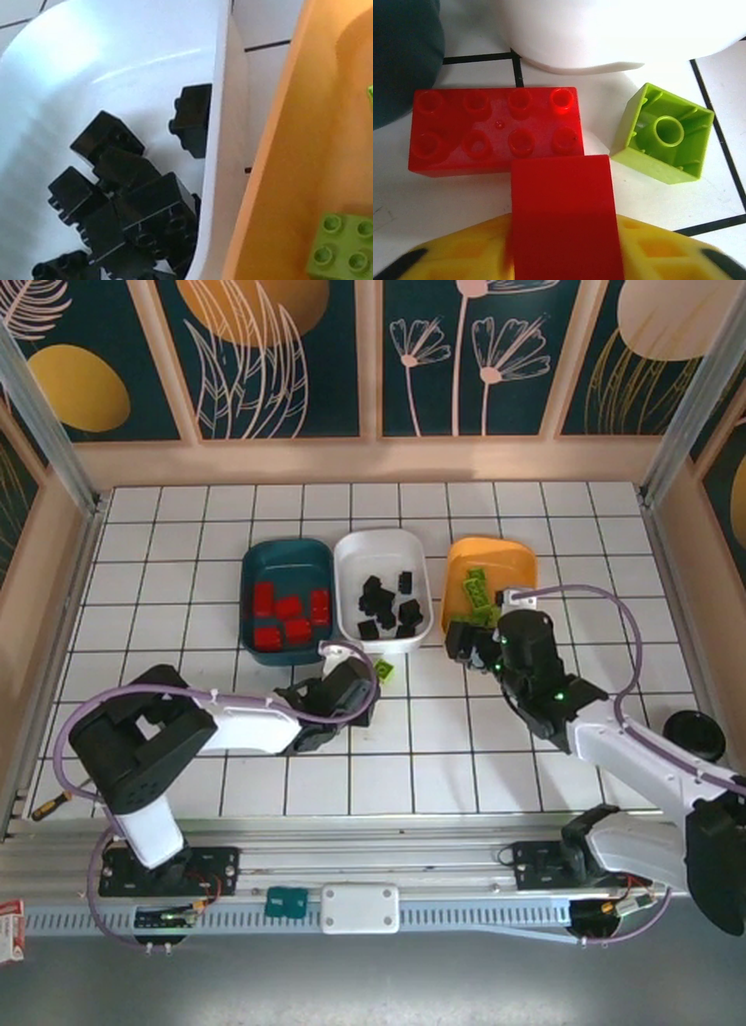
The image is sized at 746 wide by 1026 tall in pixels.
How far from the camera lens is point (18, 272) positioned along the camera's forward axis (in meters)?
0.32

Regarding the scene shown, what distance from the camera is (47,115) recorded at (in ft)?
1.25

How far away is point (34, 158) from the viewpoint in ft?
1.18

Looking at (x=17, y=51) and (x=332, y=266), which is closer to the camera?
(x=332, y=266)

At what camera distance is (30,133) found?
0.36 meters

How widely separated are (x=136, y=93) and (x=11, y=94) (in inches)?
3.21

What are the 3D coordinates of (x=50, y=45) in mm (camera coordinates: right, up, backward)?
(-91, 63, -378)

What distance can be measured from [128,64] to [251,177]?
20.3cm

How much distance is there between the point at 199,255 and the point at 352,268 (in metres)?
0.07

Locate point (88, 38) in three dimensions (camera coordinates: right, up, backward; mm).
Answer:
(-66, 69, -381)

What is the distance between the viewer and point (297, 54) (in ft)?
0.80

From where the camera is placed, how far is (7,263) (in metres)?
0.31

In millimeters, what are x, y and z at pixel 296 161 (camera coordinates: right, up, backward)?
(51, -10, -238)

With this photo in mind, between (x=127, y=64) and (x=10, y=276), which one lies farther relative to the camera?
(x=127, y=64)

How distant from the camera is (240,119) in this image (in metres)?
0.29

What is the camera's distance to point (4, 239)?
318 mm

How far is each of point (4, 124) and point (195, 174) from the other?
127 millimetres

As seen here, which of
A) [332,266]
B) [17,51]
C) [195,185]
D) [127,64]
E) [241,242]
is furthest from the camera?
[127,64]

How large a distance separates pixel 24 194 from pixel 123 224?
4.98 inches

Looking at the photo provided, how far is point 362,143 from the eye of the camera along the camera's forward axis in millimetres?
271

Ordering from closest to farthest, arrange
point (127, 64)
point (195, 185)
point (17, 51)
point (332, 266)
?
1. point (332, 266)
2. point (195, 185)
3. point (17, 51)
4. point (127, 64)

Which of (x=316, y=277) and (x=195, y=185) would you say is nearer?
(x=316, y=277)

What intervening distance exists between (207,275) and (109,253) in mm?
79
